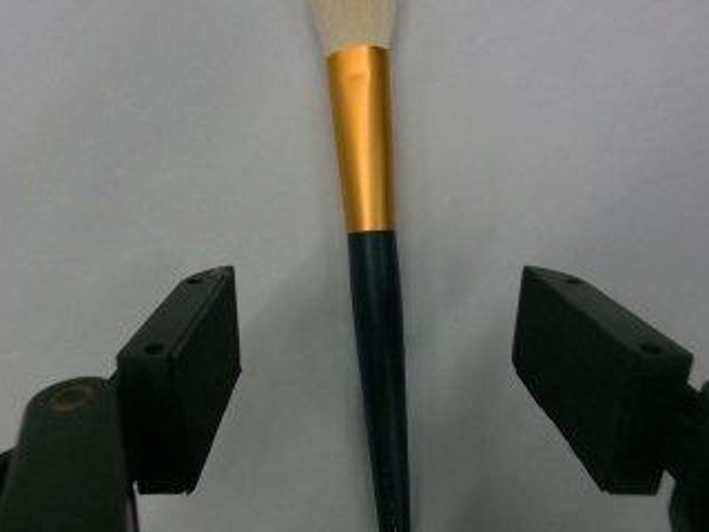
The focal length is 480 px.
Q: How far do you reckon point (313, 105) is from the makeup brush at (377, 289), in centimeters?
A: The Euclidean distance from point (313, 105) to the makeup brush at (377, 289) measures 5.5 centimetres.
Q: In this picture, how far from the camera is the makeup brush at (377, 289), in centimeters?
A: The picture puts the makeup brush at (377, 289) at a depth of 12.7 centimetres.
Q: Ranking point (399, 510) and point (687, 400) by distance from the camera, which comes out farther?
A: Of point (399, 510) and point (687, 400), the more remote from the camera is point (399, 510).
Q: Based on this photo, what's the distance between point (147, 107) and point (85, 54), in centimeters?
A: Taking depth into account, point (147, 107) and point (85, 54) are 2.4 centimetres apart.
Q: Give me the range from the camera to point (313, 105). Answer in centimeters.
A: The distance between the lens and point (313, 105) is 13.5 centimetres.
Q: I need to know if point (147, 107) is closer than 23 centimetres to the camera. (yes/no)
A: Yes.
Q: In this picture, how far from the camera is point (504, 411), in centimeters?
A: Point (504, 411) has a depth from the camera of 13.6 centimetres.
